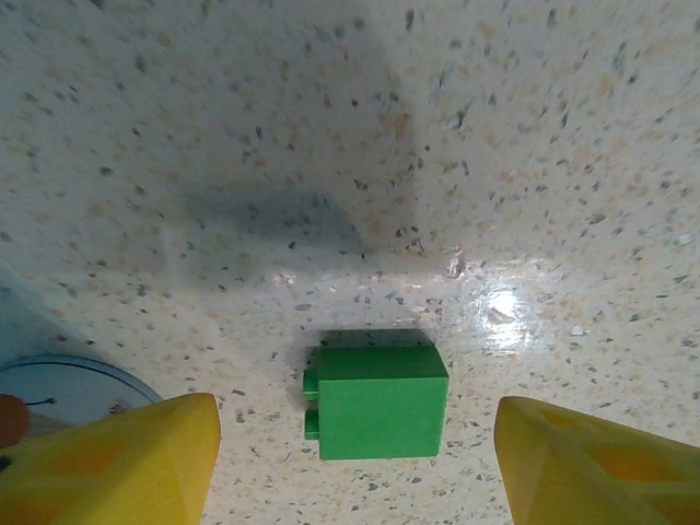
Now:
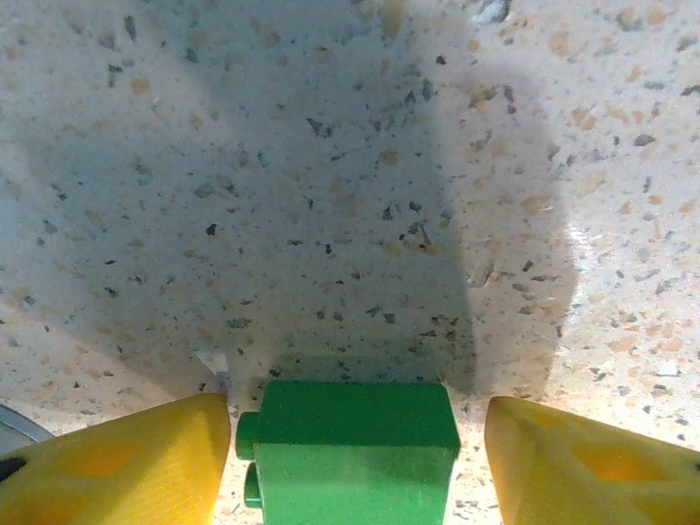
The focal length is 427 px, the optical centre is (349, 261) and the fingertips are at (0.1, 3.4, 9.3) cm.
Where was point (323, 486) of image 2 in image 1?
[362, 413]
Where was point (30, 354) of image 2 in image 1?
[159, 335]
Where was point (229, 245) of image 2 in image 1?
[301, 255]
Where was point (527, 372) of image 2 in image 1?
[489, 336]
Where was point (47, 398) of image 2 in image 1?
[164, 368]
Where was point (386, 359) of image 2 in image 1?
[398, 329]
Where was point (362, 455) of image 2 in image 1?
[387, 386]
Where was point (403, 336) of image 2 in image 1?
[408, 312]
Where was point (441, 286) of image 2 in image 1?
[431, 278]
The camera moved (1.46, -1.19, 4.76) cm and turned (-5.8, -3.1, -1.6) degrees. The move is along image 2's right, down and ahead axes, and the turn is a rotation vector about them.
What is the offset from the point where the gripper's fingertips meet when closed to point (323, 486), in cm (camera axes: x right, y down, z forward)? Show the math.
Match in image 1: (362, 413)
Lens distortion: small
With the camera's turn undone = (362, 413) rotated by (5.8, 3.1, 1.6) degrees = (381, 367)
Shift in y = 367 - 486 = -119 px
Pixels from centre = 367 - 261 = 106 px
Depth = (focal length * move down - pixels from centre * move ahead) / shift = (427 * (-1.19) - 106 * 4.76) / (-119) = (-508.13 - 504.56) / (-119) = -1012.69 / (-119) = 8.5 cm
Right of the camera = (x - centre x) * depth / focal length = (323 - 349) * 8.5 / 427 = -0.5 cm
Down from the camera = (y - centre y) * depth / focal length = (486 - 261) * 8.5 / 427 = 4.5 cm
From the fingertips = (right, down, depth) - fingertips = (-0.5, 4.5, 8.5) - (0.1, 3.4, 9.3) = (-0.6, 1.1, -0.8) cm
Would the fingertips close on that exact spot? yes
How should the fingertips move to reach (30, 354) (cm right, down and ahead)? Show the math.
Match in image 1: (159, 335)
Lens distortion: small
With the camera's turn undone = (159, 335) rotated by (5.8, 3.1, 1.6) degrees = (187, 285)
Shift in x = 187 - 30 = 157 px
Pixels from centre = 187 - 349 = -162 px
Depth = (focal length * move right - pixels from centre * move ahead) / shift = (427 * 1.46 - (-162) * 4.76) / 157 = (623.42 - (-771.12)) / 157 = 1394.54 / 157 = 8.9 cm
Right of the camera = (x - centre x) * depth / focal length = (30 - 349) * 8.9 / 427 = -6.6 cm
Down from the camera = (y - centre y) * depth / focal length = (354 - 261) * 8.9 / 427 = 1.9 cm
From the fingertips = (right, down, depth) - fingertips = (-6.6, 1.9, 8.9) - (0.1, 3.4, 9.3) = (-6.7, -1.5, -0.4) cm
Would the fingertips close on that exact spot? no
